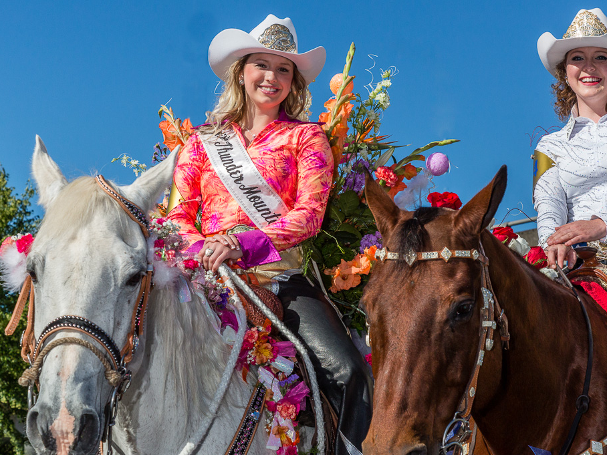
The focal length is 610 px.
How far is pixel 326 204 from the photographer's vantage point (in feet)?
14.6

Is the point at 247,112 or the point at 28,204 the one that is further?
the point at 28,204

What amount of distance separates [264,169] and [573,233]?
2.07m

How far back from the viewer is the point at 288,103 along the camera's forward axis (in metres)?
4.97

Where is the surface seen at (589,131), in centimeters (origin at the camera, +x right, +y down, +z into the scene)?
(209, -70, 438)

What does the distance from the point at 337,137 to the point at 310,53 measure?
2.30 feet

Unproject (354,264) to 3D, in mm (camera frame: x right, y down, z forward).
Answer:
(362, 259, 4315)

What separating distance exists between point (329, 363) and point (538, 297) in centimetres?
123

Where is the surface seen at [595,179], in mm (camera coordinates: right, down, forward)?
(2062, -341, 4230)

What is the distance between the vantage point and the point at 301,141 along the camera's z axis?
4.42 m

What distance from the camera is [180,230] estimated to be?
414 centimetres

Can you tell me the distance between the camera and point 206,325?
3.34m

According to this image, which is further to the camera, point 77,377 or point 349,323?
point 349,323

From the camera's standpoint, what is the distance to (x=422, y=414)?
2409mm

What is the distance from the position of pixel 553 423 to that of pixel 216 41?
11.8ft

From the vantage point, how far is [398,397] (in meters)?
2.41

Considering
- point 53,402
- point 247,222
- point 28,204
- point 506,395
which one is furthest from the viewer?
point 28,204

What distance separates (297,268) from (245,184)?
2.22 ft

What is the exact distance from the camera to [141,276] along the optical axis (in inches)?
111

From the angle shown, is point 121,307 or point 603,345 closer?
point 121,307

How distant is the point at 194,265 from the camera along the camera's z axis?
3.29 metres

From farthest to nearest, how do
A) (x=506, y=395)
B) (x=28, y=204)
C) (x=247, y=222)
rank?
(x=28, y=204)
(x=247, y=222)
(x=506, y=395)

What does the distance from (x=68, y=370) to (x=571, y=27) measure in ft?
13.6
